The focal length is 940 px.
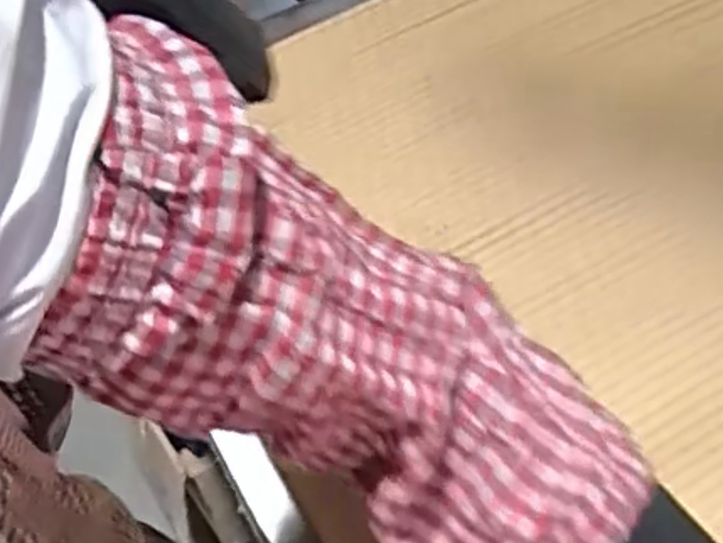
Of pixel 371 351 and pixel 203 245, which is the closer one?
pixel 203 245

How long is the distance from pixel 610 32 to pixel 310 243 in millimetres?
527

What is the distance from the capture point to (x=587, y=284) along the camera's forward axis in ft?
1.907

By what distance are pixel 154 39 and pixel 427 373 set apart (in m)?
0.129

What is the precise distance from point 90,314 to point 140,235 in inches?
0.89

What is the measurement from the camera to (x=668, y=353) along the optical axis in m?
0.546

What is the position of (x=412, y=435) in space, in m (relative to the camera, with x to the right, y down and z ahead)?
(0.015, 0.050, 0.294)

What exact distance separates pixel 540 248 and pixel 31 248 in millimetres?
434

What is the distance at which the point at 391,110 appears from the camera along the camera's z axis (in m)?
0.686

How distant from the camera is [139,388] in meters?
0.258

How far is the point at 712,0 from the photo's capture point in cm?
72.4

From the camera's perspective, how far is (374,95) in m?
0.700

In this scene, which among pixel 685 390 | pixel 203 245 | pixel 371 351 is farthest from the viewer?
pixel 685 390

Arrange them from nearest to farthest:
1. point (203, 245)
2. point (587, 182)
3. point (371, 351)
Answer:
point (203, 245), point (371, 351), point (587, 182)

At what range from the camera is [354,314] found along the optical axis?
0.275m

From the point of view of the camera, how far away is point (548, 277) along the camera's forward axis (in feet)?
1.914

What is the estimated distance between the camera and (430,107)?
0.679 meters

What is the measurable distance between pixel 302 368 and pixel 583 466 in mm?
116

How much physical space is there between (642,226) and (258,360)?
1.301ft

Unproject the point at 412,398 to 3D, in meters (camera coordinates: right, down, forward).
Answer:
(0.015, 0.037, 0.282)

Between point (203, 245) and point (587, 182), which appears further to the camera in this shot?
point (587, 182)

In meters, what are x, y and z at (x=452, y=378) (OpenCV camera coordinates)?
(0.029, 0.033, 0.300)

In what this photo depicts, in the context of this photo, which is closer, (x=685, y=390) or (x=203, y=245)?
(x=203, y=245)
